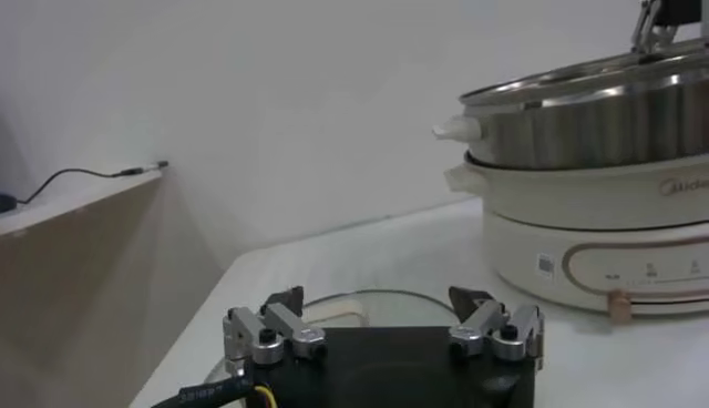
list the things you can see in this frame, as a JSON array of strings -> ["white electric cooker with steel steamer pot", "glass lid", "gripper jaws", "white table", "white shelf", "black cable", "white wall"]
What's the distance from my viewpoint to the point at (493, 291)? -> 42.3 cm
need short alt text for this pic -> Gripper in front of a glass lid and a white electric cooker on a white table.
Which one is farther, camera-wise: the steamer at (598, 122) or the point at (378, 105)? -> the point at (378, 105)
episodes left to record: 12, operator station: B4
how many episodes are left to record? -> There are 12 episodes left to record.
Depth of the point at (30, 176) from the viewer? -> 70.9 cm
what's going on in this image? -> A gripper faces a white tabletop with a glass lid lying on it and a white electric cooker topped by a steel pot on the right, while a black cable rests on a shelf at the left.
